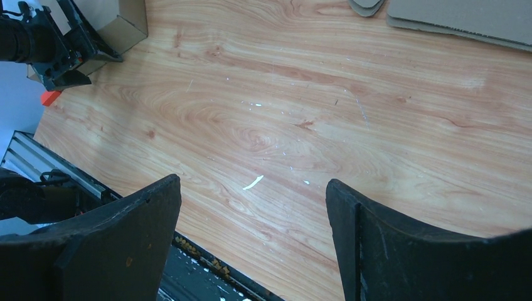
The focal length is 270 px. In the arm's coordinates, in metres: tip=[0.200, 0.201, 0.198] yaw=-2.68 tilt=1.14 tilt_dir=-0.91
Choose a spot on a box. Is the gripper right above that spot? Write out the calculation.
Box: at (128, 19)
Going straight down, the gripper lands at: (323, 195)
Error right in the image ≈ -0.304 m
Error up in the image ≈ 0.301 m
Image right, in the arm's axes = (cos(yaw), sin(yaw)) = (cos(-2.68), sin(-2.68)) = (-0.895, -0.445)
Image up, in the arm's axes = (-sin(yaw), cos(yaw)) = (0.445, -0.895)
Move = error right × image right + error up × image up = -0.304 × (-0.895, -0.445) + 0.301 × (0.445, -0.895) = (0.406, -0.134) m
New position = tip + move = (0.200, 0.201) + (0.406, -0.134) = (0.606, 0.067) m
Length of the move = √(0.406² + (-0.134)²) = 0.428 m
Lined up (within 0.02 m)? 0.428 ≥ 0.02, so no
